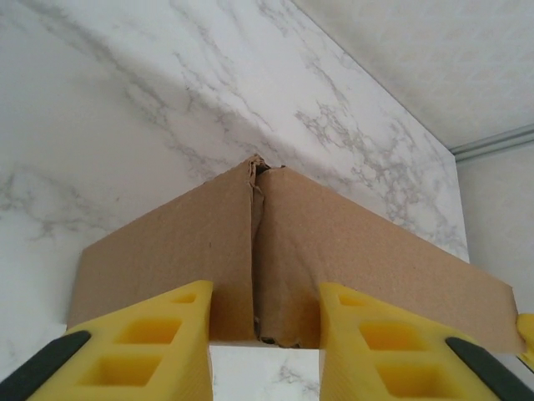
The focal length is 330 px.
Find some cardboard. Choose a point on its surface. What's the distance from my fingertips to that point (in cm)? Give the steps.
Where the fingertips would meet: at (269, 301), depth ≈ 9.5 cm
Cardboard: at (265, 233), depth ≈ 9.2 cm
Forward = object depth - fingertip depth = 9.2 - 9.5 = -0.3 cm
Right of the fingertips ≈ -0.1 cm
Down from the fingertips ≈ -2.0 cm
Straight-line distance = √(forward² + right² + down²) = √((-0.3)² + (-0.1)² + (-2.0)²) = 2.0 cm
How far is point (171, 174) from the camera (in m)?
0.257
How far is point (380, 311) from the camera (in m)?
0.074
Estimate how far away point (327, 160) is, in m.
0.408
